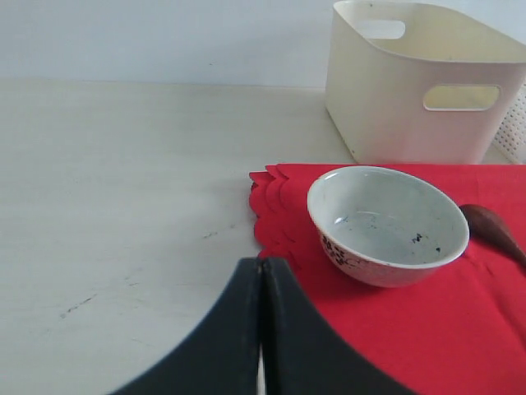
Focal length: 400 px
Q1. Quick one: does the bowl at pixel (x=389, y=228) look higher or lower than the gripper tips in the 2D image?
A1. higher

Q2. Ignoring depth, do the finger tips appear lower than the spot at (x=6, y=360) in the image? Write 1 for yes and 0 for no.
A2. 0

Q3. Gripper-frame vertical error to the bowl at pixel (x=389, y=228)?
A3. 9.2 cm down

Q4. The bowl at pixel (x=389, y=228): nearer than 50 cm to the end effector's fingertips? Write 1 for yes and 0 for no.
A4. 1

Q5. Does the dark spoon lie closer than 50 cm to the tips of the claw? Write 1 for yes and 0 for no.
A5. 1

